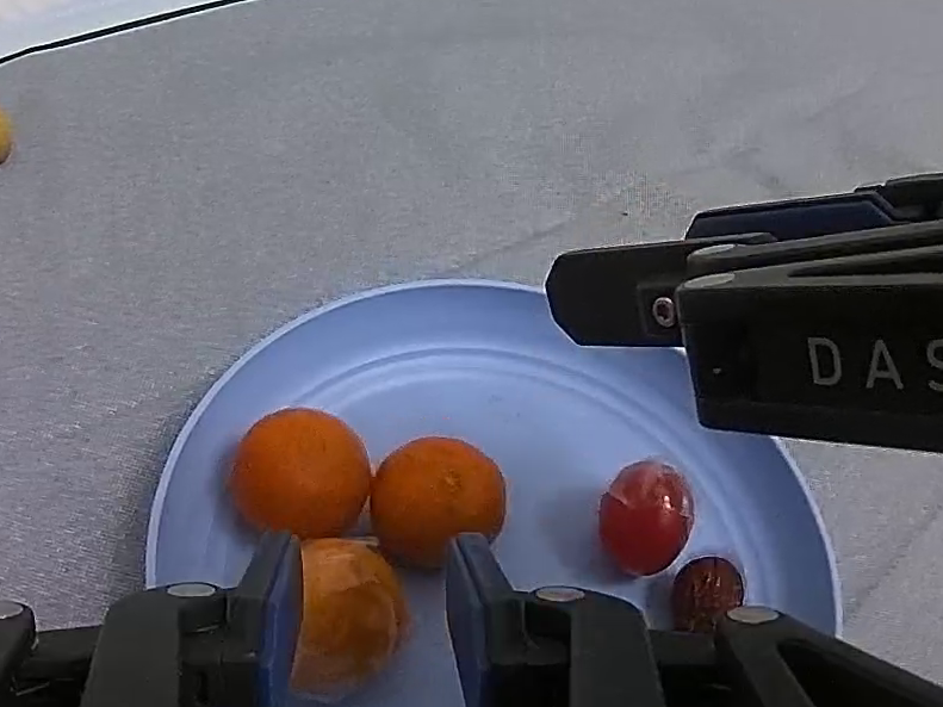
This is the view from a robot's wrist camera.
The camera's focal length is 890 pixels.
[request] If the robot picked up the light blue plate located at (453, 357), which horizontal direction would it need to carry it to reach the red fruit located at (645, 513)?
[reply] Right.
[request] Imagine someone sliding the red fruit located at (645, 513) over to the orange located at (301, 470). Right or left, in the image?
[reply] Left.
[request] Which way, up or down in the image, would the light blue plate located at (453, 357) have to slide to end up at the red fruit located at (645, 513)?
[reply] Down.
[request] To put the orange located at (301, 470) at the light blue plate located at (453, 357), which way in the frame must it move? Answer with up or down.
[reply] Up.
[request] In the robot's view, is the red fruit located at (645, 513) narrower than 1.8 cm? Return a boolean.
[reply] False
